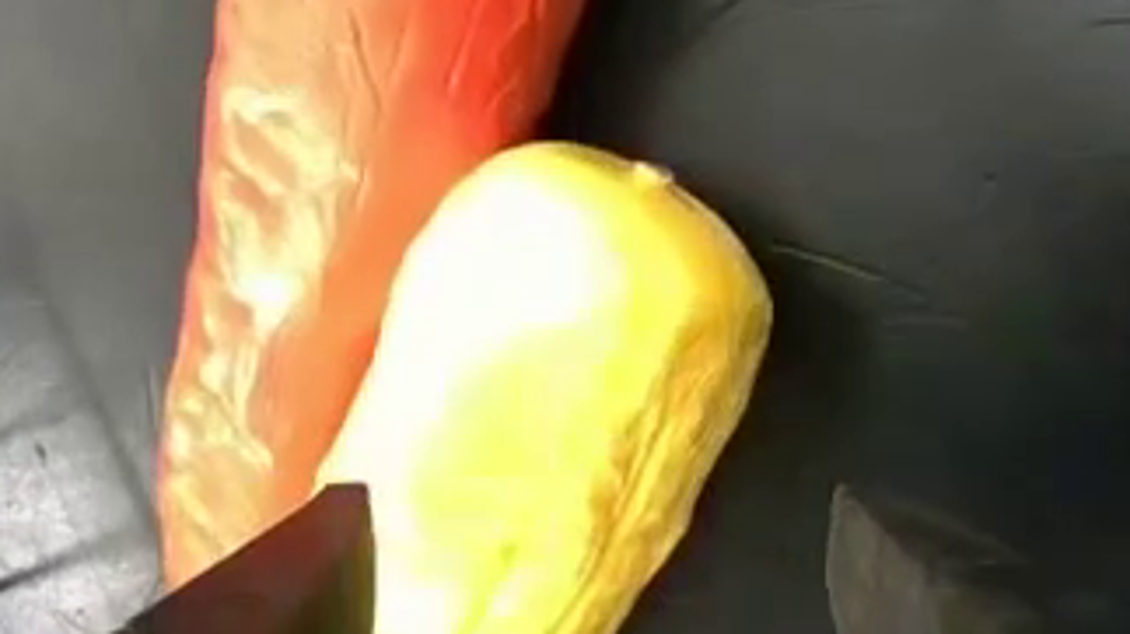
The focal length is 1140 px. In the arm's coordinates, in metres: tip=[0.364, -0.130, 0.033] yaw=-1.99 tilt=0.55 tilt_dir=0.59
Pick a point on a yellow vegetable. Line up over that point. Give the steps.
Yellow vegetable: pixel (530, 481)
Going straight down, the gripper lands at: (624, 521)
Offset right in the image ≈ -0.008 m
Offset up in the image ≈ 0.004 m
Image right, in the arm's axes = (cos(yaw), sin(yaw)) = (cos(-1.99), sin(-1.99)) = (-0.407, -0.913)
Image up, in the arm's axes = (-sin(yaw), cos(yaw)) = (0.913, -0.407)
Move = offset right · image right + offset up · image up = -0.008 · (-0.407, -0.913) + 0.004 · (0.913, -0.407) = (0.007, 0.006) m
Goal = tip + move = (0.364, -0.130) + (0.007, 0.006) = (0.371, -0.124) m
Length of the move = √(0.007² + 0.006²) = 0.009 m
Lined up already (within 0.02 m)? 0.009 < 0.02, so yes
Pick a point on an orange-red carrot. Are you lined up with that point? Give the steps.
Orange-red carrot: pixel (355, 113)
Going straight down, the gripper lands at: (624, 521)
Offset right in the image ≈ -0.028 m
Offset up in the image ≈ 0.041 m
Image right, in the arm's axes = (cos(yaw), sin(yaw)) = (cos(-1.99), sin(-1.99)) = (-0.407, -0.913)
Image up, in the arm's axes = (-sin(yaw), cos(yaw)) = (0.913, -0.407)
Move = offset right · image right + offset up · image up = -0.028 · (-0.407, -0.913) + 0.041 · (0.913, -0.407) = (0.049, 0.009) m
Goal = tip + move = (0.364, -0.130) + (0.049, 0.009) = (0.413, -0.121) m
Length of the move = √(0.049² + 0.009²) = 0.050 m
Lined up (within 0.02 m)? 0.050 ≥ 0.02, so no
